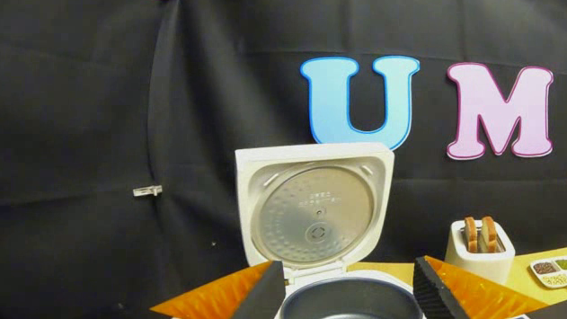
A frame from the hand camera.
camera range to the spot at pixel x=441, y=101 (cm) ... 67.6
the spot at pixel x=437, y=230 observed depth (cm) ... 73.6
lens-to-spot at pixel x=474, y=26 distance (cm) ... 60.2
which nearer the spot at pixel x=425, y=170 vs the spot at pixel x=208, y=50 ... spot at pixel x=425, y=170
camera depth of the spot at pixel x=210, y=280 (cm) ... 94.7
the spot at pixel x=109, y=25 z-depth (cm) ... 66.0
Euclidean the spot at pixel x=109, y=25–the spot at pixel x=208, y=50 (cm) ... 34.7
